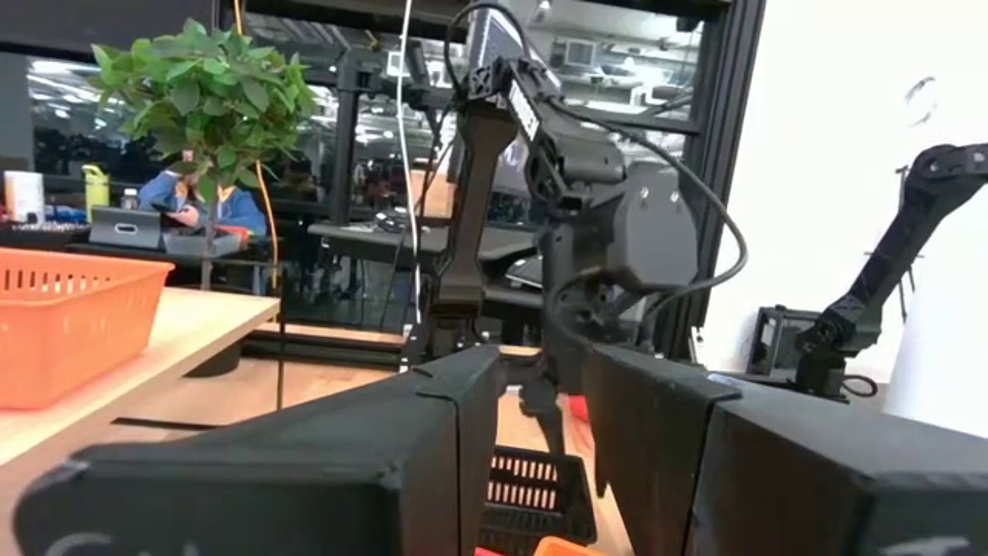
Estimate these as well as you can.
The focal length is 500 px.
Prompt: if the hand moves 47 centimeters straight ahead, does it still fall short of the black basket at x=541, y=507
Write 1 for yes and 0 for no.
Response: 0

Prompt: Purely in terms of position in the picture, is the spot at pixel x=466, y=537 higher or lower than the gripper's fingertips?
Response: lower

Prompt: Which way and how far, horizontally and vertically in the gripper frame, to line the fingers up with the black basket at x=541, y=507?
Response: 2.2 centimeters right / 23.6 centimeters down

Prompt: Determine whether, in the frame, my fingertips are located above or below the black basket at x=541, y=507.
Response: above

